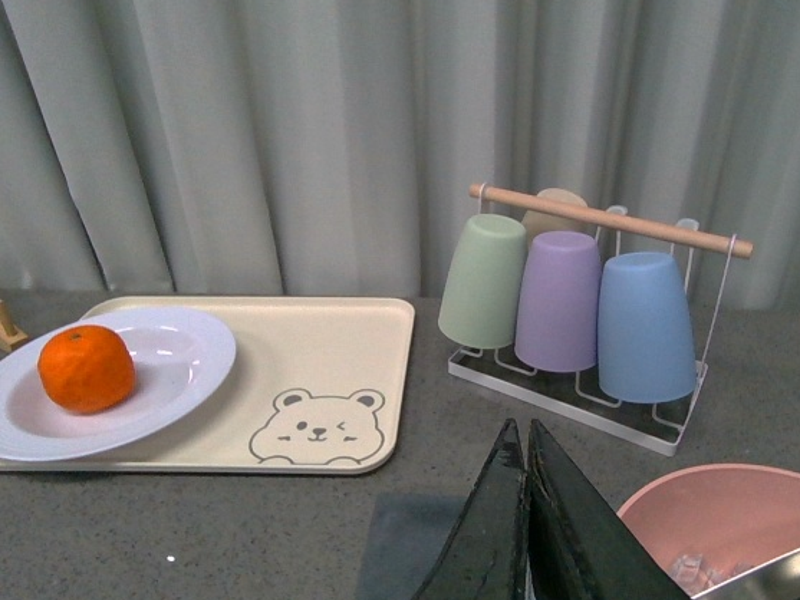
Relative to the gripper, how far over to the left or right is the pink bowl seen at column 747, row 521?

6.5 in to the right

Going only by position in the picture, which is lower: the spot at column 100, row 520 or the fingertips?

the spot at column 100, row 520

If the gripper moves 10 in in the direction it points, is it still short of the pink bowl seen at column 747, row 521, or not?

no

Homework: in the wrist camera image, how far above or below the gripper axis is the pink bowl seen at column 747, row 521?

8.5 in down

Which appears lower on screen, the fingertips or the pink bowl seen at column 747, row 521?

the pink bowl seen at column 747, row 521

